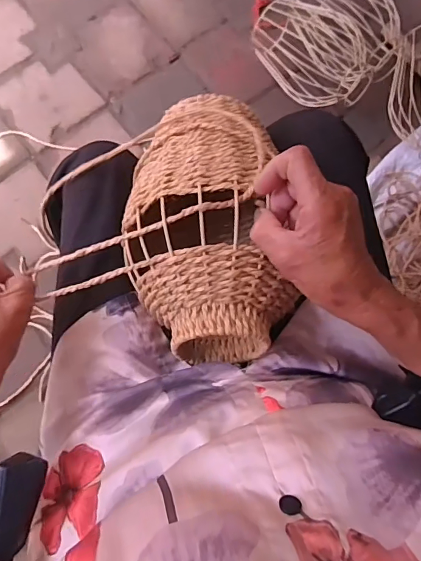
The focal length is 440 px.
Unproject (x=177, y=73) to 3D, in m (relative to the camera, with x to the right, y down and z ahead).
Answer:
(-0.078, -0.485, 1.036)

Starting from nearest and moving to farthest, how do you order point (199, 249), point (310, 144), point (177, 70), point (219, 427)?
point (219, 427), point (199, 249), point (310, 144), point (177, 70)

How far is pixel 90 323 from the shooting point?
0.410 meters

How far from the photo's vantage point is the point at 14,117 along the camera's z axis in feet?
3.268

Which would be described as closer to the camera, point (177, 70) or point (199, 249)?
point (199, 249)

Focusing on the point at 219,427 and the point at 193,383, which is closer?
the point at 219,427

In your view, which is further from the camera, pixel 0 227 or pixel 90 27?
pixel 90 27

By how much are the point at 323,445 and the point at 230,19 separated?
43.37 inches

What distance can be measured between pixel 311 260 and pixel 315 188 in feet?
0.163

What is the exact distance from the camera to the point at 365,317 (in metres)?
0.319

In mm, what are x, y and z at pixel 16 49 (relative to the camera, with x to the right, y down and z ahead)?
(-454, -541, 1038)

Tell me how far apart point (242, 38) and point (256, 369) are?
965 millimetres

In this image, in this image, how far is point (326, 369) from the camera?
1.221ft

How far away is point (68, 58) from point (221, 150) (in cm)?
84.0

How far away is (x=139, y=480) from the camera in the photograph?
30.2cm

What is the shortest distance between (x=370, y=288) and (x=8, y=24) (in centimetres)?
112.1

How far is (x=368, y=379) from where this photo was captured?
1.231 feet

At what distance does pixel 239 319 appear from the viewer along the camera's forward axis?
1.146 ft

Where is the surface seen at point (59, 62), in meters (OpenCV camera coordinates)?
(-0.351, -0.507, 1.029)

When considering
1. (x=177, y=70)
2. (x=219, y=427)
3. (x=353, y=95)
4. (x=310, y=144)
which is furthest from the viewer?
(x=177, y=70)

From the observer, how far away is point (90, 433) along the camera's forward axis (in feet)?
1.200

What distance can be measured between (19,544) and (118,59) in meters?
1.001

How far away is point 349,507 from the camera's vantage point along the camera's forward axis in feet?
0.801
